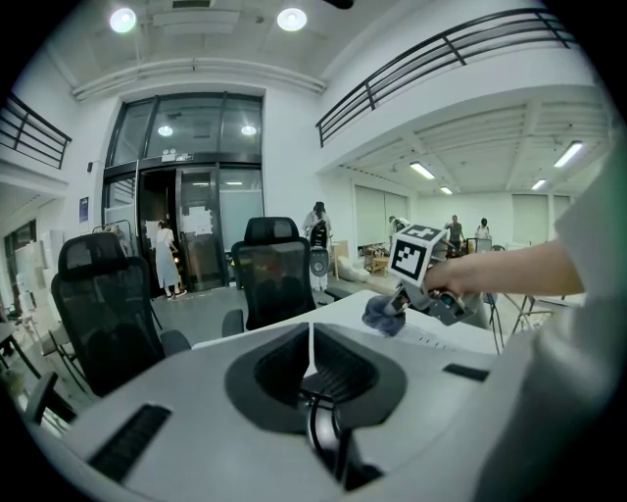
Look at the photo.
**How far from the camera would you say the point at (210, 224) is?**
2.46 meters

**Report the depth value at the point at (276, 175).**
2.70 meters

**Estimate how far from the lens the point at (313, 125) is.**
2.87 meters

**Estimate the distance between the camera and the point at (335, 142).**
2.34 meters

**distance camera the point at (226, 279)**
2.68 meters

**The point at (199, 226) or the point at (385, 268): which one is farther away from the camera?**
the point at (385, 268)

